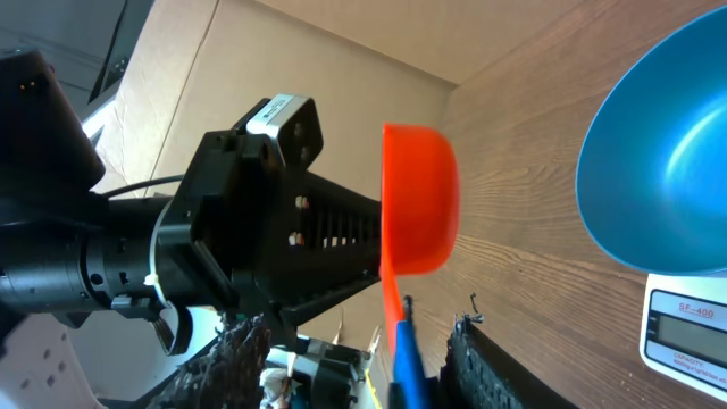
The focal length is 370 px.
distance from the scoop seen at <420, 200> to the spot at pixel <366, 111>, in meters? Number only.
0.871
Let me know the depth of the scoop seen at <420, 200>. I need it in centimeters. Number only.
12.0
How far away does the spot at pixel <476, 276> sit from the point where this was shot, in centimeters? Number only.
59.1
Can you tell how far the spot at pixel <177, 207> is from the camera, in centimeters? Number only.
13.3
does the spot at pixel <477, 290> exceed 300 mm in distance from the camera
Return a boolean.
true
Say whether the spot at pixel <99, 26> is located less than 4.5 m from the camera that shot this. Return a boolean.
true
